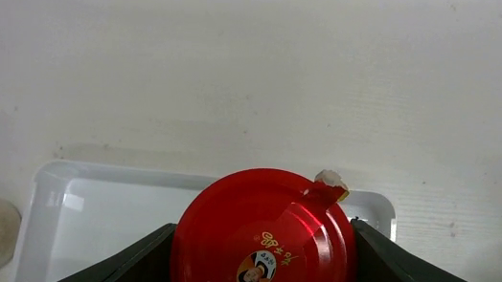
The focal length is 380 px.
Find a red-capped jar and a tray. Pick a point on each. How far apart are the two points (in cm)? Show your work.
Red-capped jar: at (263, 260), depth ≈ 12.5 cm
Tray: at (89, 209), depth ≈ 31.1 cm
Gap across the image ≈ 15.2 cm
Depth gap = 31.1 − 12.5 = 18.6 cm
Straight-line distance = √(gap across the image² + depth gap²) = √(15.2² + 18.6²) = 24.0 cm
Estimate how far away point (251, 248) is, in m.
0.126
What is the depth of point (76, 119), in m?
0.330
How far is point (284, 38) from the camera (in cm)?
34.7
